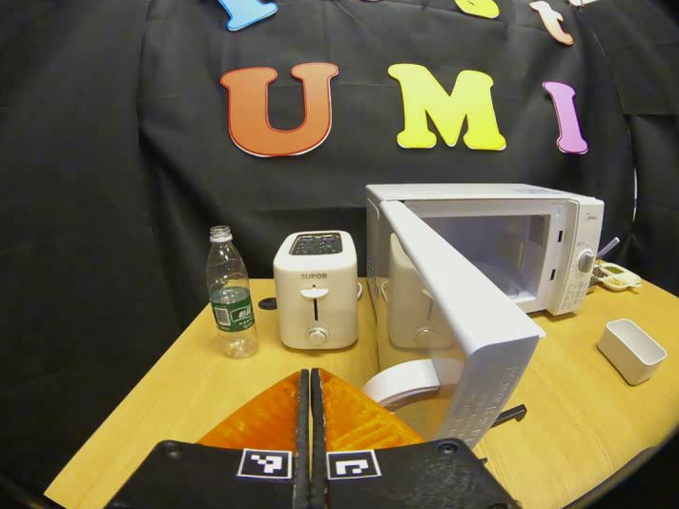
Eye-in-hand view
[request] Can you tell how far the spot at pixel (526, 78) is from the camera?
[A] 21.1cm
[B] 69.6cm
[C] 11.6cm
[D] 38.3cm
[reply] B
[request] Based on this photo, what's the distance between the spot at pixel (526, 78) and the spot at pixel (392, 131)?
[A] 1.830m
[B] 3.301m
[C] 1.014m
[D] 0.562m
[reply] D
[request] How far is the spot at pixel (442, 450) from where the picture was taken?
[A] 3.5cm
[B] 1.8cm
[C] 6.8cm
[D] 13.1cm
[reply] C
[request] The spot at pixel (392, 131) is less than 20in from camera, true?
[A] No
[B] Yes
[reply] A
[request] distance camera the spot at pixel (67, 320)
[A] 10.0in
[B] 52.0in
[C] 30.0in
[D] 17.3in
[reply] D
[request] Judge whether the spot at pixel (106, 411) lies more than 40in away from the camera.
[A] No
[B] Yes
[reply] A
